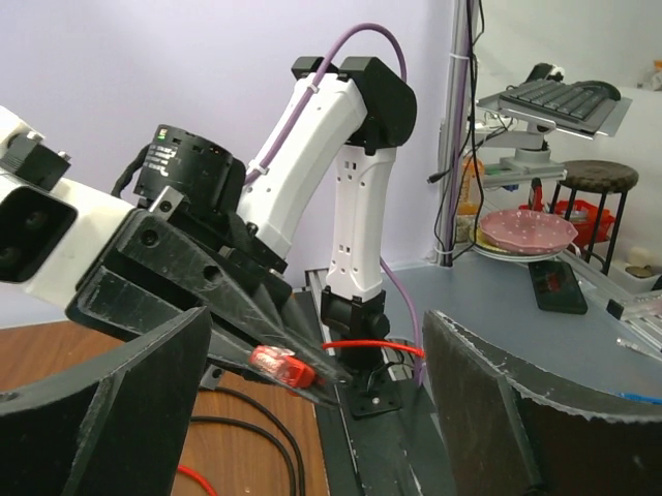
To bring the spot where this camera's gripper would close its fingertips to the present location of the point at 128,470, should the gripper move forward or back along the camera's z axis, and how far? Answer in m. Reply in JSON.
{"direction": "back", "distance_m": 0.060}

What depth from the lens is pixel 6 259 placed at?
0.539ft

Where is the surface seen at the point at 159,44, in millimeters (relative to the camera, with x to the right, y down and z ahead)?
(-282, -327, 632)

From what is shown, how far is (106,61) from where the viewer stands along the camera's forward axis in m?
0.630

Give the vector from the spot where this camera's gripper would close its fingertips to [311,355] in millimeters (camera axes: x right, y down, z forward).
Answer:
(-3, 21, 28)

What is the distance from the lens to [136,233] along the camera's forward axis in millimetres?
179

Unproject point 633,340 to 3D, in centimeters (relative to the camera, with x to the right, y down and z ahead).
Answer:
(48.2, 14.5, 64.9)

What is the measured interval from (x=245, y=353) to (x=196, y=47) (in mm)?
623

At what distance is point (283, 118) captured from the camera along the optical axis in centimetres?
38.4

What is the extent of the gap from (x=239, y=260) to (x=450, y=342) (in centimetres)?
14.3

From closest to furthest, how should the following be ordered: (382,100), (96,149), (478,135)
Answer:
(382,100) → (96,149) → (478,135)

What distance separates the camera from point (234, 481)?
1.532ft

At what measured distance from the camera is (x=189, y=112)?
2.245 ft

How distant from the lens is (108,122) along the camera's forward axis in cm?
67.1

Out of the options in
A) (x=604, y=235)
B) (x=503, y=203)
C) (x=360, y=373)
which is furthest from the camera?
(x=604, y=235)

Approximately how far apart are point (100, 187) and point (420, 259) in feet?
2.118

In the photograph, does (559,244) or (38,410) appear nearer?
(38,410)

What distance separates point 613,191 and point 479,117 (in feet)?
4.286

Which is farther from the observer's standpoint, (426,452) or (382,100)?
(426,452)

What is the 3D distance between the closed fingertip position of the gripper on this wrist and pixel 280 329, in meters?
0.043

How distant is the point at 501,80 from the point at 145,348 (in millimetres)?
2413

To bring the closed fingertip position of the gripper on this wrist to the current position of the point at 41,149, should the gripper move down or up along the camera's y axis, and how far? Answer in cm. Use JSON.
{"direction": "up", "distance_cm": 6.6}

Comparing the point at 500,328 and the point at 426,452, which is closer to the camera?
the point at 426,452

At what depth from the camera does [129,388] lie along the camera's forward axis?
0.288 ft

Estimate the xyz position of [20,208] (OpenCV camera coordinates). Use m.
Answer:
(-0.124, -0.017, 0.156)

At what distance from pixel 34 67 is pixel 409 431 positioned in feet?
2.521

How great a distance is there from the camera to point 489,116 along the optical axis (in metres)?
0.792
